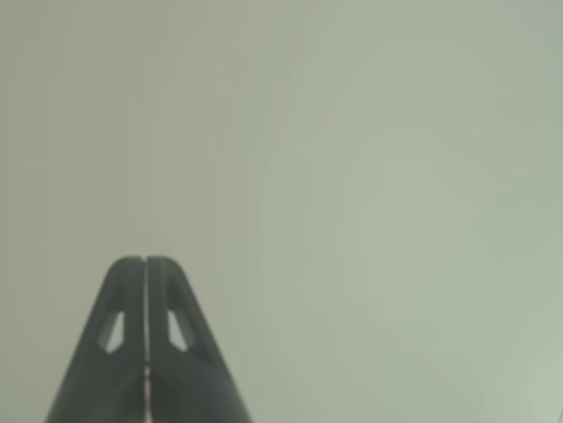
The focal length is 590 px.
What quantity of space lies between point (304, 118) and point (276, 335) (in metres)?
0.318

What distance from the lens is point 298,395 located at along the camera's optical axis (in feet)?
2.969

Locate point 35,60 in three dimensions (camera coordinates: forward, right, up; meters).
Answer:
(0.581, -0.254, 0.159)

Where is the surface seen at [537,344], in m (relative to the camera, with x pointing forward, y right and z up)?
(0.956, 0.373, -0.199)

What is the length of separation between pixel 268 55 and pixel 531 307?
0.542m

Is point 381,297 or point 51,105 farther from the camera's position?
point 381,297

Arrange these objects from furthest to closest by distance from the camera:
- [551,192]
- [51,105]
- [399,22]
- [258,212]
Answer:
1. [551,192]
2. [258,212]
3. [399,22]
4. [51,105]

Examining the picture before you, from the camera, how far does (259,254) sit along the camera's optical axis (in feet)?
2.525

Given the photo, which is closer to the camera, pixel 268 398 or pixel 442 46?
pixel 442 46

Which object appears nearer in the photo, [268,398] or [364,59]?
[364,59]

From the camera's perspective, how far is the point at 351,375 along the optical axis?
90.8 centimetres

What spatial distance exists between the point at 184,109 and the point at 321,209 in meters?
0.219

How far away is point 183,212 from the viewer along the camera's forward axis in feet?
2.336

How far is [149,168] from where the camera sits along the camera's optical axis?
67.4 centimetres

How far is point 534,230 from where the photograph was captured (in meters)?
0.849

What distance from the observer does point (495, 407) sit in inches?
39.62

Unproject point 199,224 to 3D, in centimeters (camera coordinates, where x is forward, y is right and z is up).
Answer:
(72.6, -10.1, -1.6)

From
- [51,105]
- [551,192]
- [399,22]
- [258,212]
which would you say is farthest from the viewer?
[551,192]

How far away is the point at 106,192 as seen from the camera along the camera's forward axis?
0.672m

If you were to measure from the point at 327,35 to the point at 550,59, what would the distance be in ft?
0.868

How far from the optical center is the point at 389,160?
750mm

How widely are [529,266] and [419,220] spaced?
188 mm

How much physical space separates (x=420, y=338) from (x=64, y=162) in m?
0.567
